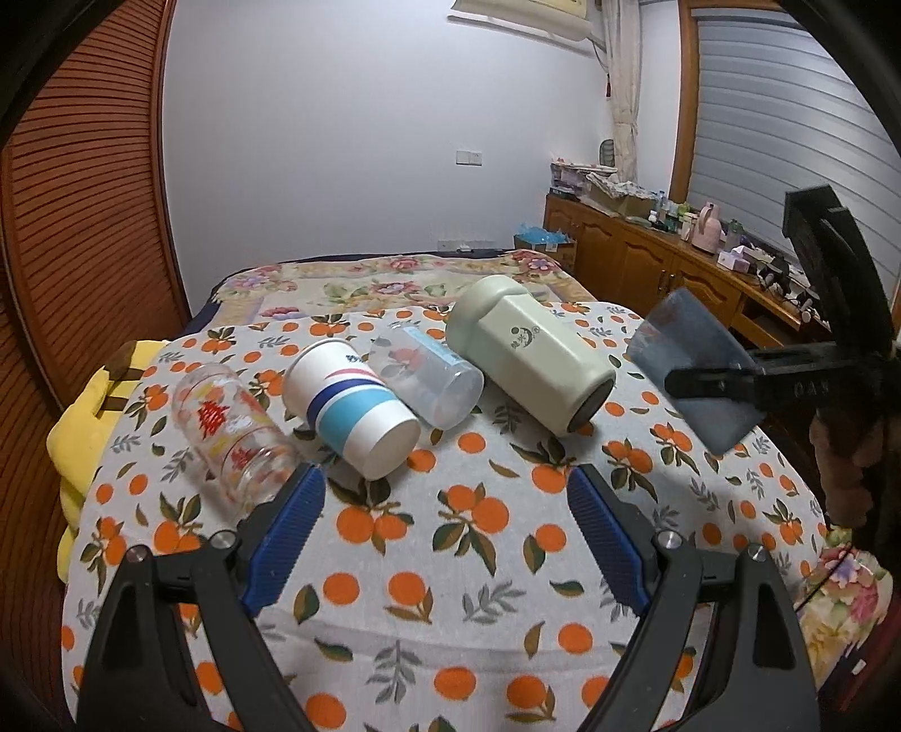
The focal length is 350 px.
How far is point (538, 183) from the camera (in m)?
2.08
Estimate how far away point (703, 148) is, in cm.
123.9
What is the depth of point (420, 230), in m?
2.10
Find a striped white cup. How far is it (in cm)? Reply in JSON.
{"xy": [330, 387], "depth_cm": 21.2}
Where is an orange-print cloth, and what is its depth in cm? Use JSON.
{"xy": [445, 598], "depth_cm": 16.3}
